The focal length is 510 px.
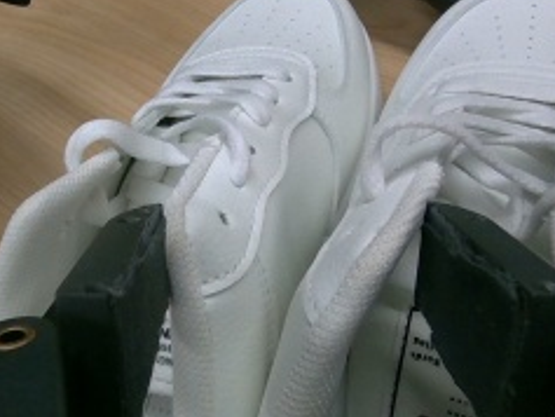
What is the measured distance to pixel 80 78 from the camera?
318mm

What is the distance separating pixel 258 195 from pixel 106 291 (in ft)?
0.168

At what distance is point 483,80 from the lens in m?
0.155

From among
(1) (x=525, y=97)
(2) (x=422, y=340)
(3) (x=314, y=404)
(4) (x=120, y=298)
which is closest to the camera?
(4) (x=120, y=298)

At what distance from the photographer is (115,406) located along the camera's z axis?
2.70 inches

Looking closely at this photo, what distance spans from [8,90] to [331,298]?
319 mm

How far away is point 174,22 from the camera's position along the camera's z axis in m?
0.331

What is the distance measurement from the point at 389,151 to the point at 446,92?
0.128ft

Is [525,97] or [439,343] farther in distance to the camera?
[525,97]

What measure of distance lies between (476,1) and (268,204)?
141mm

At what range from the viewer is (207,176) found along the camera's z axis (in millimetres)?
112

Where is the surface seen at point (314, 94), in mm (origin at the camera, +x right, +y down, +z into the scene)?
(12, -38, 174)

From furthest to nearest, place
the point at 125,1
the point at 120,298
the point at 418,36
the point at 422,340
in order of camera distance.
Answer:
the point at 125,1 → the point at 418,36 → the point at 422,340 → the point at 120,298

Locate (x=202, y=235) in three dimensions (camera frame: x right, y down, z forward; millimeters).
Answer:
(-15, 5, 99)

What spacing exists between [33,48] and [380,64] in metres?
0.242

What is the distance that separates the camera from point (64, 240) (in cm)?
11.9

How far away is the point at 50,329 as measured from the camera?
0.065 m

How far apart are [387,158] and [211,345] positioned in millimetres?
62

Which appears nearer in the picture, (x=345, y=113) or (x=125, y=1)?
(x=345, y=113)

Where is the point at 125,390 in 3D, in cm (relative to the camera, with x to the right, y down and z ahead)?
(-2.1, 2.5, 6.8)

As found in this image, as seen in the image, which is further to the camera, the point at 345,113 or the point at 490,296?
the point at 345,113

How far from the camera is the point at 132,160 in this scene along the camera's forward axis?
0.135m

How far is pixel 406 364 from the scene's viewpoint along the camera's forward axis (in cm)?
12.4
